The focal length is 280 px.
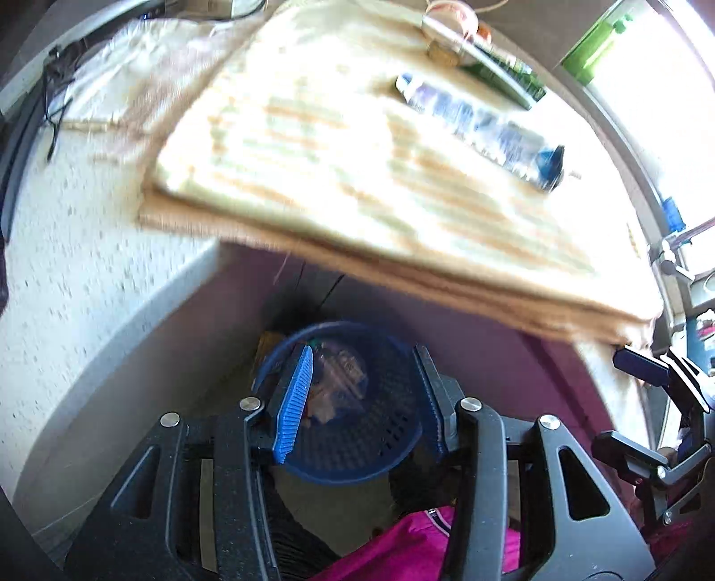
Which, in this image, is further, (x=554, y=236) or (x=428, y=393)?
(x=554, y=236)

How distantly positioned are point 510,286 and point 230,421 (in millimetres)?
151

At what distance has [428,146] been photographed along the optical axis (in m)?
0.14

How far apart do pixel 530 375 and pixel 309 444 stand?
400mm

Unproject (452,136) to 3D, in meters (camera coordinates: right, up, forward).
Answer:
(0.062, 0.096, 0.155)

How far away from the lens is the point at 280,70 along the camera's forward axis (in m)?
0.13

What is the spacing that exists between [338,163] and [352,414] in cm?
50.7

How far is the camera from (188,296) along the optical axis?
126 mm

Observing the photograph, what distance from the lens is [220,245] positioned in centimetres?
11.2

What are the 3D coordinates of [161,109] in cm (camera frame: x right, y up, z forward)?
(-11.5, 10.1, 10.6)

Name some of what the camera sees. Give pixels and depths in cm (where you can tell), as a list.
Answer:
- speckled counter (90, 250)
- striped towel (312, 148): 12.4 cm
- blue mesh basket (357, 465)
- green packet (500, 75): 18.9 cm
- blue-labelled plastic bottle (483, 130): 17.0 cm

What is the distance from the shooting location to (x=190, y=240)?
0.339ft

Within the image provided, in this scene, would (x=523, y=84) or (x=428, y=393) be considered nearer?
(x=428, y=393)

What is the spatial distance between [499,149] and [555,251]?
0.08 metres

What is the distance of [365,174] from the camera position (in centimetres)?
13.2

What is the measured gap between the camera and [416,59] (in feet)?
0.62

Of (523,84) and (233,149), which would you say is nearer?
(233,149)

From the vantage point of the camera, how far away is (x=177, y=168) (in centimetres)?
9.9
